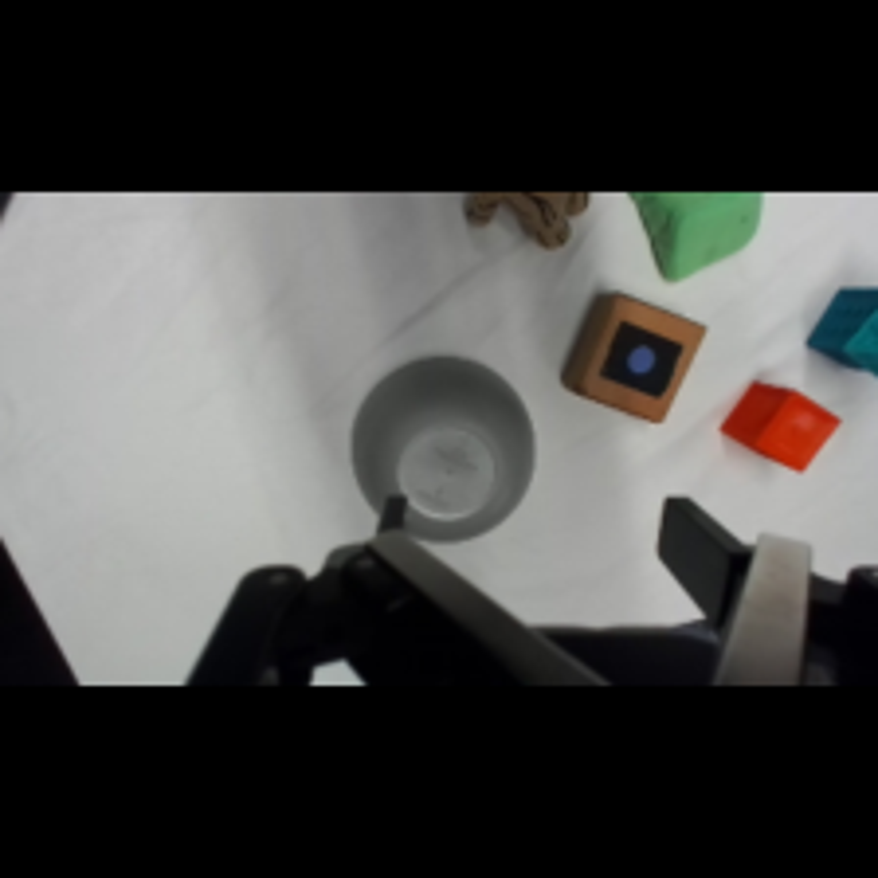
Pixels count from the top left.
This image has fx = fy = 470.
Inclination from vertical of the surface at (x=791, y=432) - 84°
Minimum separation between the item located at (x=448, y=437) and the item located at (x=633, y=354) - 0.045 meters
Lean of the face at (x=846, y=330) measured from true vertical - 2°
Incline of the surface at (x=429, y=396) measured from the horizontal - 38°
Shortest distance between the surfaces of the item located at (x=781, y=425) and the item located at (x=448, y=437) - 0.186 meters
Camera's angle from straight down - 15°
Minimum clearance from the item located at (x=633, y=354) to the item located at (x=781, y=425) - 0.078 meters
